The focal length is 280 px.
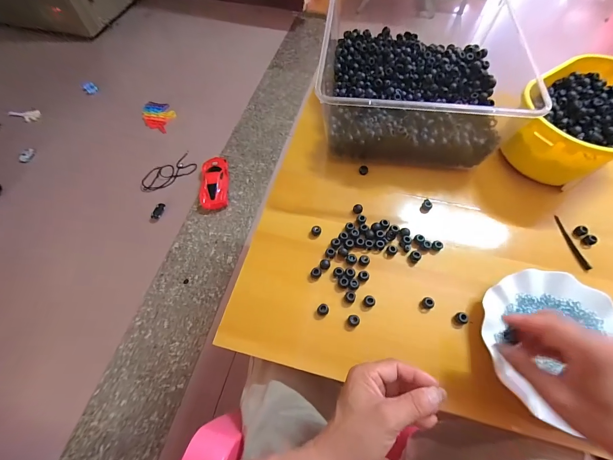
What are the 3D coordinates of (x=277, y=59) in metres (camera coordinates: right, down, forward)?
(-0.157, -0.930, 1.554)

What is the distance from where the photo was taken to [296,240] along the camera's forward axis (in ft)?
1.41

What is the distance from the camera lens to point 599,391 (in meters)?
0.21

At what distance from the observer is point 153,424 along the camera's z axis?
0.73m

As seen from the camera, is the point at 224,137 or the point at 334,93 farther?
the point at 224,137

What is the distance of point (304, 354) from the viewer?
0.38 meters

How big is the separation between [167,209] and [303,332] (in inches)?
35.92

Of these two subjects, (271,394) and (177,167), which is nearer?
(271,394)

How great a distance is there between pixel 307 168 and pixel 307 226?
4.57 inches

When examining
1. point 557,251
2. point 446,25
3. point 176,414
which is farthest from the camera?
point 446,25

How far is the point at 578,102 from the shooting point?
1.494 feet

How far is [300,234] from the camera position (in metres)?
0.44

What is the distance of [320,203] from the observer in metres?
0.47

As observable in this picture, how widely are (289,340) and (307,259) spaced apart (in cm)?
11.7

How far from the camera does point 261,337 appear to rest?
38.0 centimetres

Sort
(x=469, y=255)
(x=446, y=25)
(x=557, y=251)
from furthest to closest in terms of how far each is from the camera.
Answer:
(x=446, y=25), (x=557, y=251), (x=469, y=255)

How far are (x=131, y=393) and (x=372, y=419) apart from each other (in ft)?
2.64

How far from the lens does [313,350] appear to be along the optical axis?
379mm

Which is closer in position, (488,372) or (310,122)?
(488,372)

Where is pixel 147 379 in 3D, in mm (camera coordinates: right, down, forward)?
(-452, 426, 797)

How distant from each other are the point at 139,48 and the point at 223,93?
21.21 inches

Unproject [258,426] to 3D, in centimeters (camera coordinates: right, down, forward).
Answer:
(-6.0, 24.8, 35.1)

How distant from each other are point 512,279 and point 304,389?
320mm
